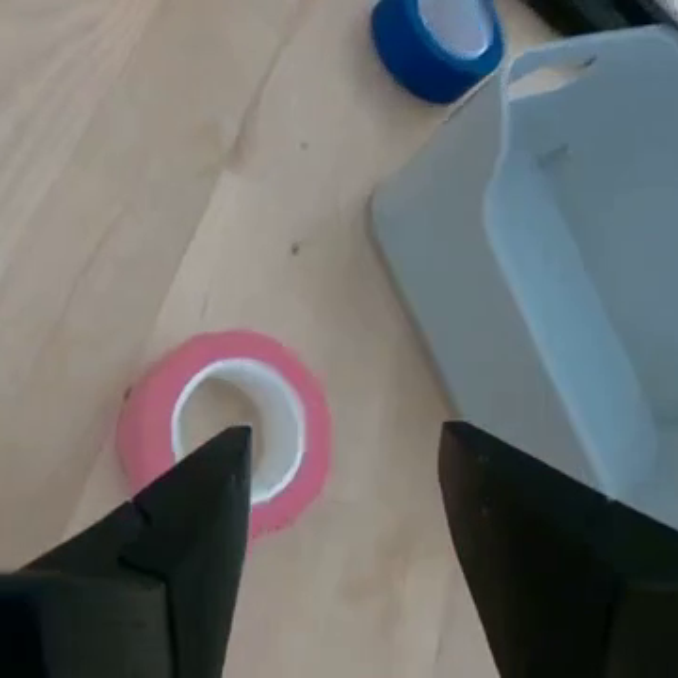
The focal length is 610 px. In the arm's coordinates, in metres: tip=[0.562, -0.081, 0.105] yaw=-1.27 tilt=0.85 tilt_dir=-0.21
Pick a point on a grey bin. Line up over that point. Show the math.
Grey bin: at (622, 283)
Going straight down, the gripper lands at: (168, 496)
Error right in the image ≈ 0.217 m
Error up in the image ≈ 0.114 m
Image right, in the arm's axes = (cos(yaw), sin(yaw)) = (cos(-1.27), sin(-1.27)) = (0.296, -0.955)
Image up, in the arm's axes = (-sin(yaw), cos(yaw)) = (0.955, 0.296)
Move = error right × image right + error up × image up = 0.217 × (0.296, -0.955) + 0.114 × (0.955, 0.296) = (0.173, -0.173) m
Goal = tip + move = (0.562, -0.081) + (0.173, -0.173) = (0.735, -0.254) m
Length of the move = √(0.173² + (-0.173)²) = 0.245 m
Lined up before moving (within 0.02 m)? 0.245 ≥ 0.02, so no
